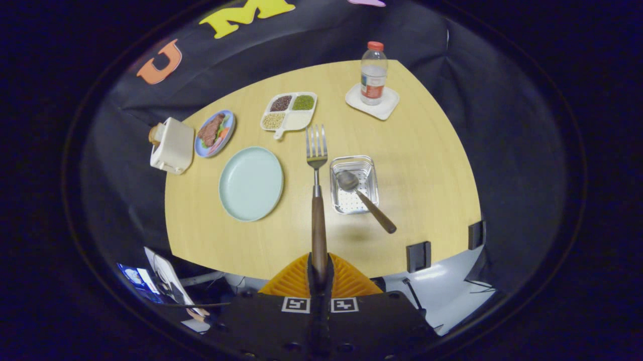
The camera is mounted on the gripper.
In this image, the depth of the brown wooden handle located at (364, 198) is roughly 25 cm.
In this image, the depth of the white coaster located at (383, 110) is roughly 37 cm.
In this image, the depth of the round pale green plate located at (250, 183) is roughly 39 cm.
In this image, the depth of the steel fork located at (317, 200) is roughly 15 cm.
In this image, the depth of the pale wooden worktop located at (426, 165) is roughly 32 cm.
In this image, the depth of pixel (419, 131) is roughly 34 cm.
